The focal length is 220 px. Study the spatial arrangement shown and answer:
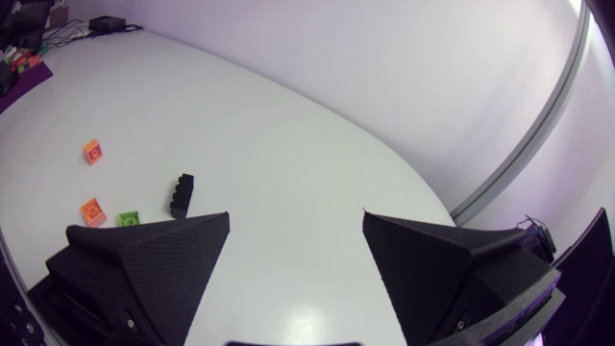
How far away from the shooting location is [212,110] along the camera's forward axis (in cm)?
48.3

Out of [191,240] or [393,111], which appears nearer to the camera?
[191,240]

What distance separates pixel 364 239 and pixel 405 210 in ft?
0.631

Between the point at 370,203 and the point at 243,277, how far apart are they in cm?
32.5

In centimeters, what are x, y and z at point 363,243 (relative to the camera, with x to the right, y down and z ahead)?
(12.1, 15.4, 38.0)

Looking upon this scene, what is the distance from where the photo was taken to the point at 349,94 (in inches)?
27.92

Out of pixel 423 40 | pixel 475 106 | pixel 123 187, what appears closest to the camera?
pixel 123 187

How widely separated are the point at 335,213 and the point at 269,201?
0.433 ft

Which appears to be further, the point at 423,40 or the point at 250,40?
the point at 250,40

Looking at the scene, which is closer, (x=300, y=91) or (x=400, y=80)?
(x=400, y=80)

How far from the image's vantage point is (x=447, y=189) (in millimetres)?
806

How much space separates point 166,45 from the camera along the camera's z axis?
2.145 ft

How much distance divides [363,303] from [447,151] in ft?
2.259

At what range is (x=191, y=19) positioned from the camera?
2.166ft

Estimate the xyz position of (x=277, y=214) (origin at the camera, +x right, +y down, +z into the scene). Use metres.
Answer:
(-0.037, 0.088, 0.355)

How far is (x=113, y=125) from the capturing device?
0.321 meters

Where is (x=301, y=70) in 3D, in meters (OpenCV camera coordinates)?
(0.006, -0.310, 0.701)

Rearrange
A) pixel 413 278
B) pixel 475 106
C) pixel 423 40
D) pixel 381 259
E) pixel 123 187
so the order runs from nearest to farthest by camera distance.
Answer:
1. pixel 413 278
2. pixel 381 259
3. pixel 123 187
4. pixel 423 40
5. pixel 475 106

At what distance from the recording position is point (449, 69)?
550 millimetres

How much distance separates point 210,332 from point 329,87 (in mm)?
728

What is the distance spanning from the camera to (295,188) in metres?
0.414

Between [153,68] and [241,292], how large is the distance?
64.2 cm

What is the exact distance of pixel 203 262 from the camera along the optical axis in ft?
0.246
